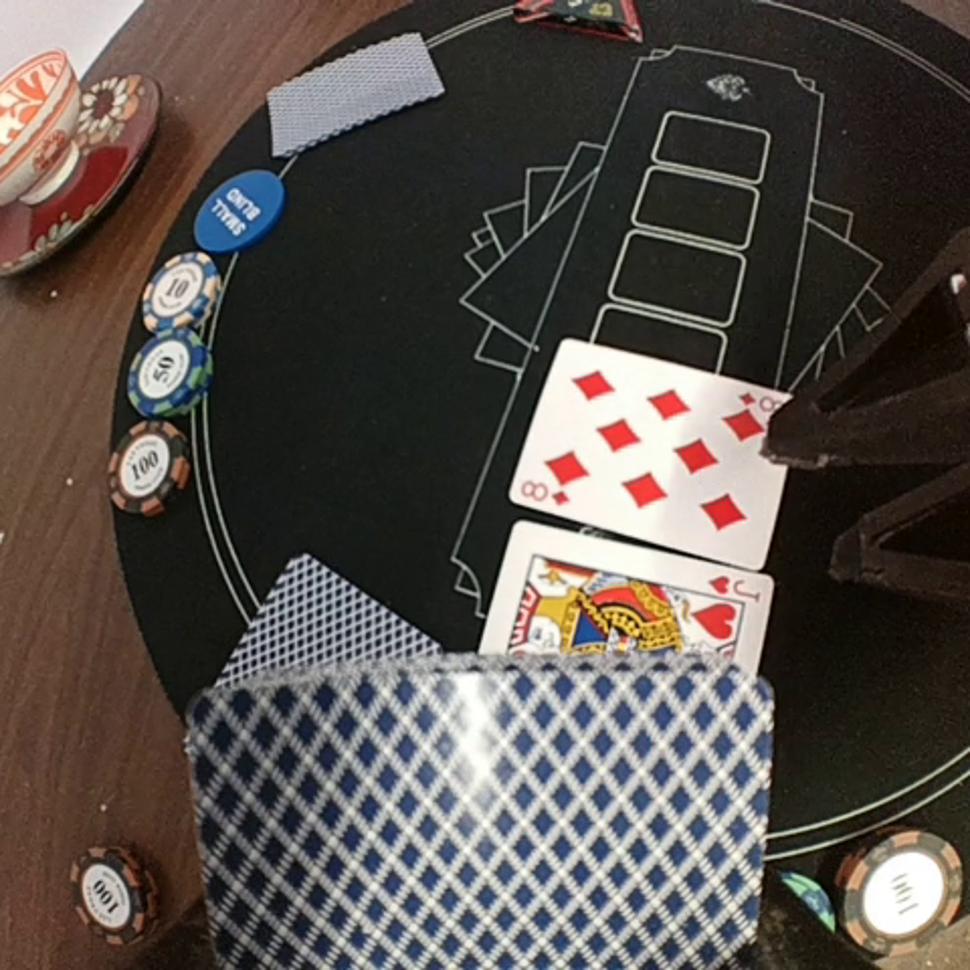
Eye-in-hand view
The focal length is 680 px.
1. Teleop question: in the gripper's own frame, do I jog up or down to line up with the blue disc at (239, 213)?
It's up.
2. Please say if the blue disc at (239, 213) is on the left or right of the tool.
That's left.
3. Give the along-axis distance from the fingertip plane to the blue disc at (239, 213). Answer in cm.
Looks like 24.8 centimetres.
